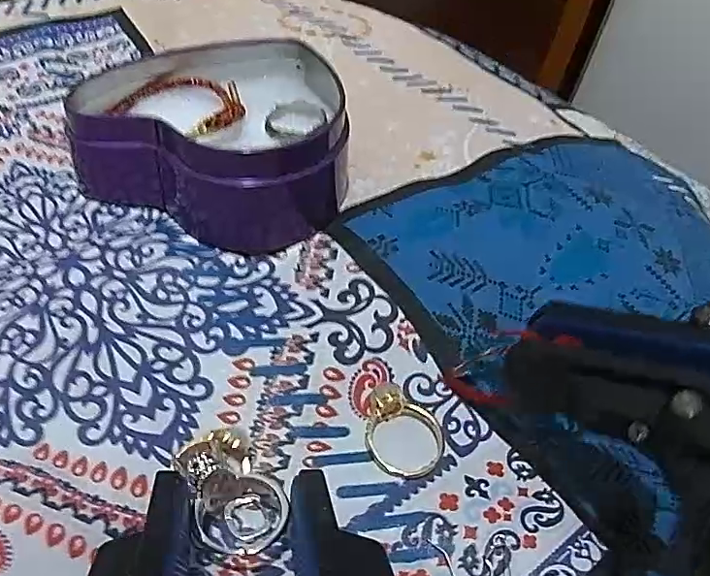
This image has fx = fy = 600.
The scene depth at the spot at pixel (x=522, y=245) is nineteen centimetres.
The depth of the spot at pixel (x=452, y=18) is one hundred ninety-one centimetres.
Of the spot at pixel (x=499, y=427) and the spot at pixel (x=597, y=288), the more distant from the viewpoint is the spot at pixel (x=597, y=288).
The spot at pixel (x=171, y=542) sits nine centimetres from the camera.
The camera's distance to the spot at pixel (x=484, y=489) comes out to fourteen centimetres.
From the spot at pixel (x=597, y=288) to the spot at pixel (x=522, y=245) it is three centimetres.
